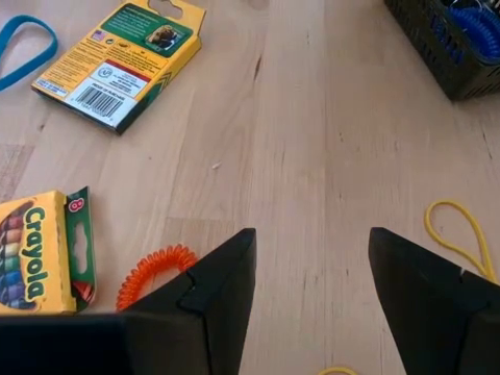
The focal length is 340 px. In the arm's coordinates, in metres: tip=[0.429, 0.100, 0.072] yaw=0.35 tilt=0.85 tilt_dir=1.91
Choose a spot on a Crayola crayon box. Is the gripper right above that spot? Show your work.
Crayola crayon box: pixel (16, 250)
Spot straight below the gripper: (300, 292)
Gap right in the picture ≈ -0.149 m
Gap up in the picture ≈ 0.016 m
Picture right, in the arm's axes = (cos(yaw), sin(yaw)) = (cos(0.35), sin(0.35)) = (0.939, 0.343)
Picture up, in the arm's axes = (-sin(yaw), cos(yaw)) = (-0.343, 0.939)
Move = gap right · picture right + gap up · picture up = -0.149 · (0.939, 0.343) + 0.016 · (-0.343, 0.939) = (-0.145, -0.036) m
Target = tip + move = (0.429, 0.100) + (-0.145, -0.036) = (0.284, 0.064) m
Length of the move = √((-0.145)² + (-0.036)²) = 0.149 m
Lined up (within 0.02 m)? 0.149 ≥ 0.02, so no
